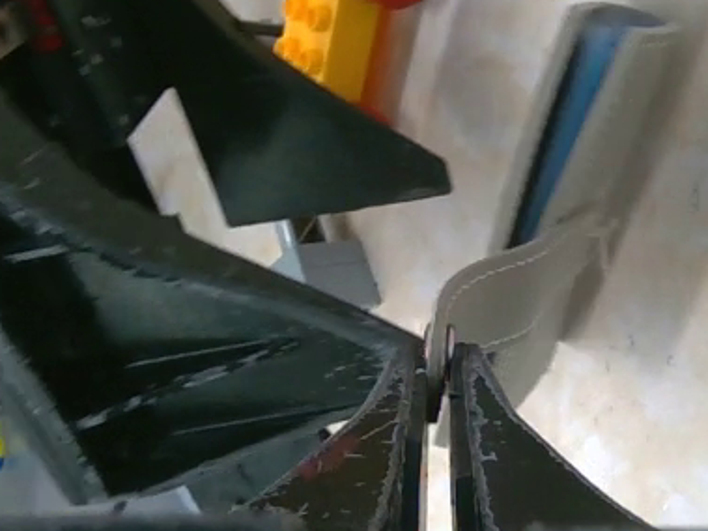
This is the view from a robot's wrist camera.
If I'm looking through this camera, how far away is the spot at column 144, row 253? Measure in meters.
0.161
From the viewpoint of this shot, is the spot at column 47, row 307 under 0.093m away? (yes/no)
no
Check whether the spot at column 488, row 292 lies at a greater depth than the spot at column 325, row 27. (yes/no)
no
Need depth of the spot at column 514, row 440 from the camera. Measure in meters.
0.095
